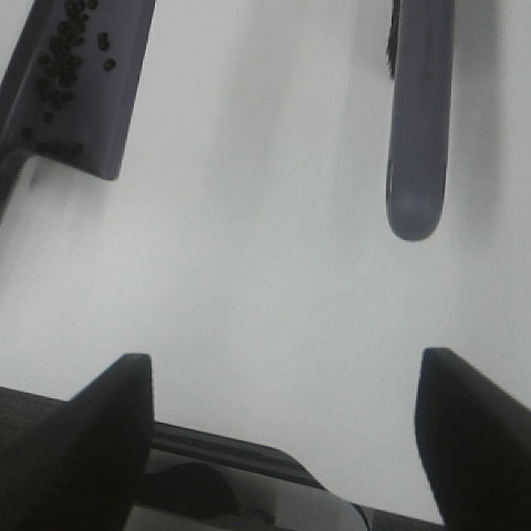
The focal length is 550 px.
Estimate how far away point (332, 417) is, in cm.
38.9
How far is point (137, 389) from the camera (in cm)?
10.6
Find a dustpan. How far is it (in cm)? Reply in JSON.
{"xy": [72, 90], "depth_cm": 46.5}
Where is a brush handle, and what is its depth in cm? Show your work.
Location: (419, 145)
Endpoints: (391, 119), (449, 121)
Apparent span = √((449 - 391)² + (121 - 119)²) = 58 px
Physical span ≈ 2.8 cm
Distance from the camera = focal length · physical span / apparent span = 550 · 2.8 / 58 = 26.6 cm
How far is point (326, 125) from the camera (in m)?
0.414
